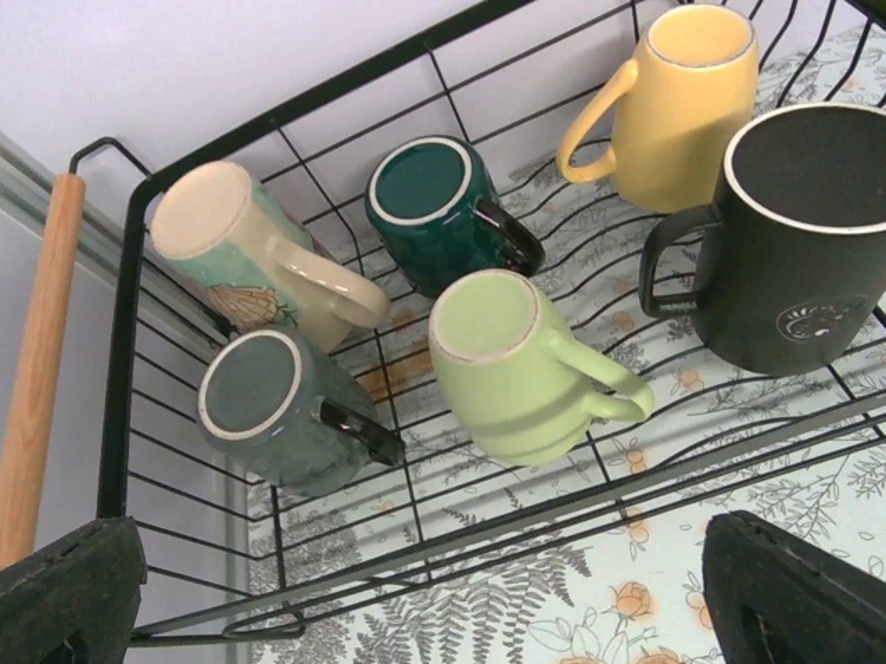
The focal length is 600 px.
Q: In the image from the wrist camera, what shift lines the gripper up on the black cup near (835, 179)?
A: Right by 17.6 cm, up by 2.4 cm.
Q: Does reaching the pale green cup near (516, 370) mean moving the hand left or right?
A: Right.
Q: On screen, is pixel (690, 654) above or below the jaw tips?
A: Below.
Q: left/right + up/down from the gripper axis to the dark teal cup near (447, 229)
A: Right by 1.9 cm, down by 2.9 cm.
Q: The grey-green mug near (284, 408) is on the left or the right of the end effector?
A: Left.
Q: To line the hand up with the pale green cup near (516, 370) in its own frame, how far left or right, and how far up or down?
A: Right by 4.8 cm, down by 6.8 cm.
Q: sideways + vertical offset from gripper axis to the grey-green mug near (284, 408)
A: Left by 7.3 cm, down by 10.9 cm.
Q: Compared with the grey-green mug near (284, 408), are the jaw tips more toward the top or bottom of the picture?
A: Bottom.
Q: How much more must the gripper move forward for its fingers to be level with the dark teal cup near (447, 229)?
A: 29.3 cm.
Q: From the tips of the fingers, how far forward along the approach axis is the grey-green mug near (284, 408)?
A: 21.3 cm.
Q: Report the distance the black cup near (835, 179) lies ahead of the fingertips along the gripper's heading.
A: 18.4 cm.
